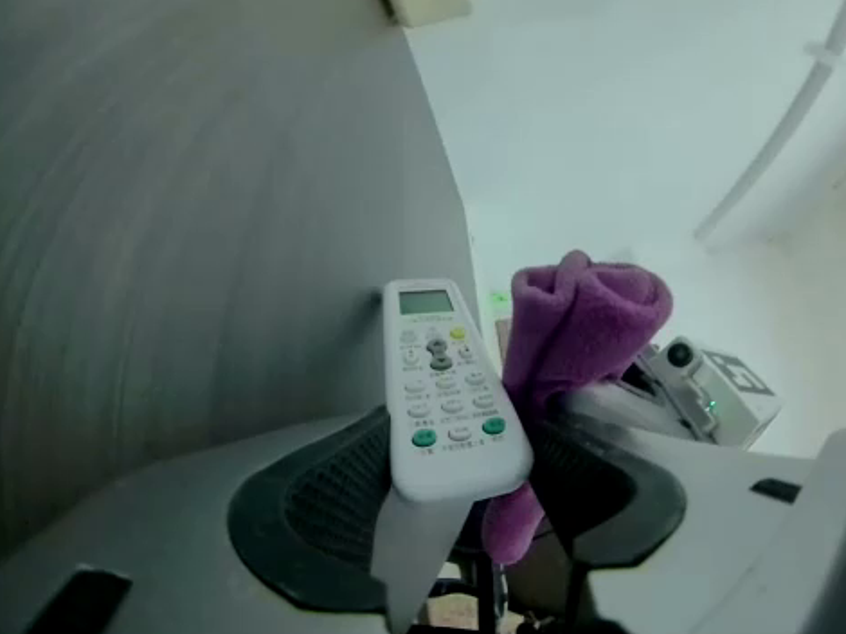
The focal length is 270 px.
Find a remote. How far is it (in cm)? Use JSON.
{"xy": [456, 429], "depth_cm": 8.5}
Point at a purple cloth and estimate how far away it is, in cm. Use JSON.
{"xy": [584, 316], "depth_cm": 7.6}
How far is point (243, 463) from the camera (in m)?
0.043
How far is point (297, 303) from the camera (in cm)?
10.0
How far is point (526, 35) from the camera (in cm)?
44.9
